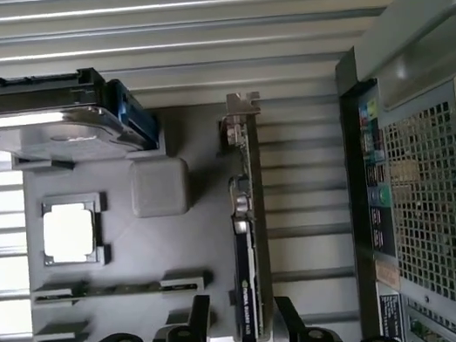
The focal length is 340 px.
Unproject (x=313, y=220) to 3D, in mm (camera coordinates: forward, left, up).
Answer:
(316, -78, -45)

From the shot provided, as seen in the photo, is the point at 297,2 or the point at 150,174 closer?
the point at 150,174

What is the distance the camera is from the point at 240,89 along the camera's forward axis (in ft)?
1.065

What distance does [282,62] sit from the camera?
12.83 inches

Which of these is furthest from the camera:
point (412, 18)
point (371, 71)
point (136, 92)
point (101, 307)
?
point (136, 92)

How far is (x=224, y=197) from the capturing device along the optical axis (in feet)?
1.023

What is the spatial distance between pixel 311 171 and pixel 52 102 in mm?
228

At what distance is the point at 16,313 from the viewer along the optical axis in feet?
1.001

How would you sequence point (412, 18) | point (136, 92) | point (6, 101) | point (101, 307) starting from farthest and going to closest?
point (136, 92) → point (101, 307) → point (412, 18) → point (6, 101)

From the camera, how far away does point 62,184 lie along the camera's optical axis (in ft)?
1.007

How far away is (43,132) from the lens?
0.184 metres

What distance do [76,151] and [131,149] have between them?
0.132ft

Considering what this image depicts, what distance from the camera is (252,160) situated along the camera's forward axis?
249mm

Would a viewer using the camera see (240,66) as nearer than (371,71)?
No

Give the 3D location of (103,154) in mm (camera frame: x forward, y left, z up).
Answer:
(276, 101, 13)

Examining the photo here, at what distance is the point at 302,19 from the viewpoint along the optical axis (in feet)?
1.080

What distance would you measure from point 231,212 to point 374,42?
175mm

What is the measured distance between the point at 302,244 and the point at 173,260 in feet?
0.387

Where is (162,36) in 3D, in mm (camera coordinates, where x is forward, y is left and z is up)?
(327, 63, 129)

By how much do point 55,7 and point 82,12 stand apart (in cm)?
2.7

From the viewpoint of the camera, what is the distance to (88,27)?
326mm

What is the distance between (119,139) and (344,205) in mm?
208

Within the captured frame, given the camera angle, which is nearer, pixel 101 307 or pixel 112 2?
pixel 101 307
